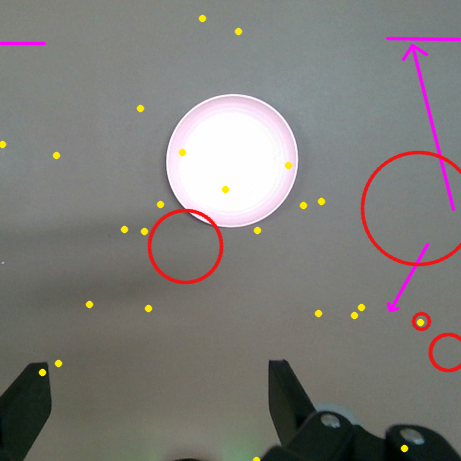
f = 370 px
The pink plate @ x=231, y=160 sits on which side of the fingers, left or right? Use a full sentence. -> Relative to my fingers, the pink plate @ x=231, y=160 is on my right.
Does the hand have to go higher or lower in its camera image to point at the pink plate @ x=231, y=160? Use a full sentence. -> To aim directly at the pink plate @ x=231, y=160, the end effector must shift, in its own camera frame, up.
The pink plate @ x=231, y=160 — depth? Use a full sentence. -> The camera is separated from the pink plate @ x=231, y=160 by 57.0 centimeters.
